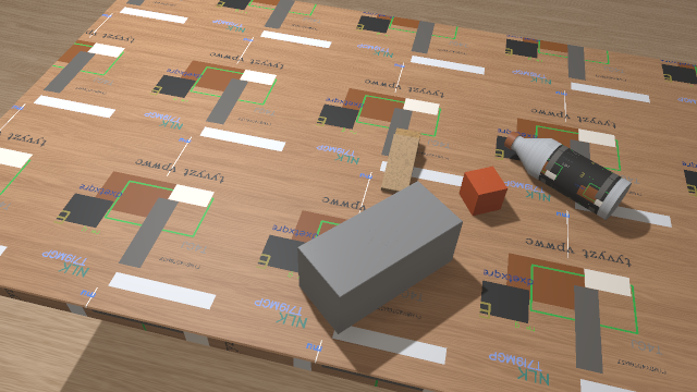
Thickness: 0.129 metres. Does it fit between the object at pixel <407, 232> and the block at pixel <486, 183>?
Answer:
Nope
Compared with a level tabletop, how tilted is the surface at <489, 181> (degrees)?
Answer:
0
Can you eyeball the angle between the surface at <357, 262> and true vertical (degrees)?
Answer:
90
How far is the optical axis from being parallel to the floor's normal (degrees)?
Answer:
42
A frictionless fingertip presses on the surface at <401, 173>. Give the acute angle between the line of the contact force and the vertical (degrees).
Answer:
15
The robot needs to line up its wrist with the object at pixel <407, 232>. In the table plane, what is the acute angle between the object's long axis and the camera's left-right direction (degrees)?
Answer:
37
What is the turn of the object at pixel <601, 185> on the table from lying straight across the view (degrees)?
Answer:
43
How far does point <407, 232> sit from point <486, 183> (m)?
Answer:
0.196
